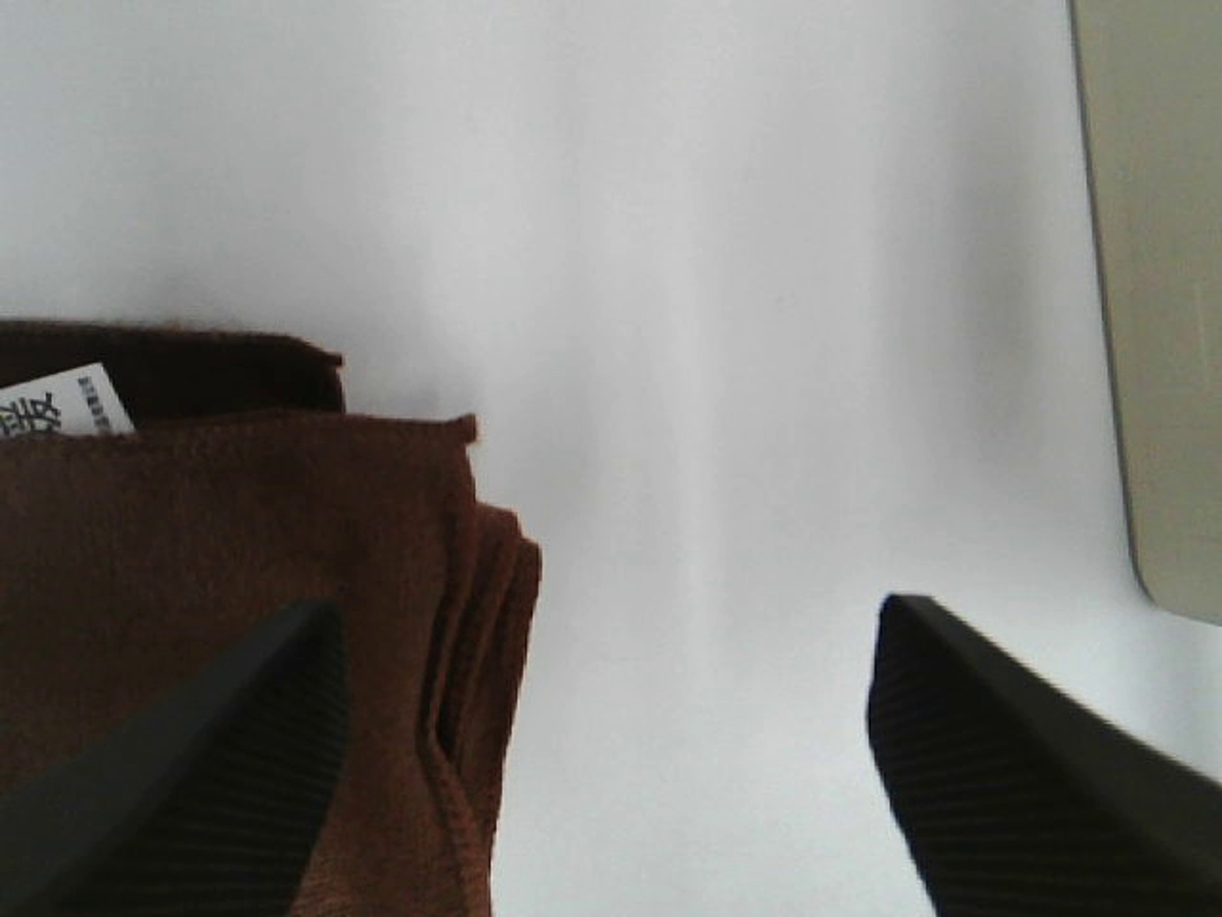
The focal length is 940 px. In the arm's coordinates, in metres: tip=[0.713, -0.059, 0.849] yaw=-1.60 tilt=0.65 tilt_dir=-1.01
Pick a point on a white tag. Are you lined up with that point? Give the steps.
White tag: at (73, 402)
Where the gripper would land, going straight down: (386, 565)
Offset right in the picture ≈ -0.053 m
Offset up in the picture ≈ 0.031 m
Picture right, in the arm's axes = (cos(yaw), sin(yaw)) = (cos(-1.60), sin(-1.60)) = (-0.029, -1.000)
Picture up, in the arm's axes = (-sin(yaw), cos(yaw)) = (1.000, -0.029)
Move = offset right * picture right + offset up * picture up = -0.053 * (-0.029, -1.000) + 0.031 * (1.000, -0.029) = (0.033, 0.052) m
Target = tip + move = (0.713, -0.059) + (0.033, 0.052) = (0.746, -0.007) m
Length of the move = sqrt(0.033^2 + 0.052^2) = 0.062 m
Lined up (within 0.02 m)? 0.062 >= 0.02, so no
